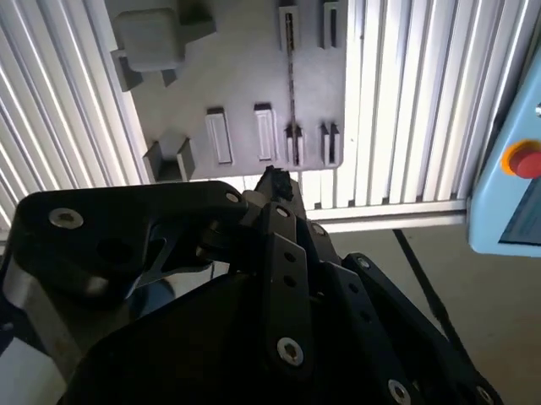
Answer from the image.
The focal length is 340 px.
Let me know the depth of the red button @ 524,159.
Roughly 30.9 cm.

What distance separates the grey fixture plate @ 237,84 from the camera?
Roughly 31.6 cm.

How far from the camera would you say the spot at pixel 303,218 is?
Roughly 12.9 cm.

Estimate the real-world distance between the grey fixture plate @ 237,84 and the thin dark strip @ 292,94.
Roughly 5.2 cm.

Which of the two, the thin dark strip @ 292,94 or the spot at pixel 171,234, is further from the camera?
The thin dark strip @ 292,94.

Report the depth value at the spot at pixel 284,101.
Roughly 32.4 cm.

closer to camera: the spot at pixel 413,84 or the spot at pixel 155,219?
The spot at pixel 155,219.

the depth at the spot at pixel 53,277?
Roughly 6.3 cm.

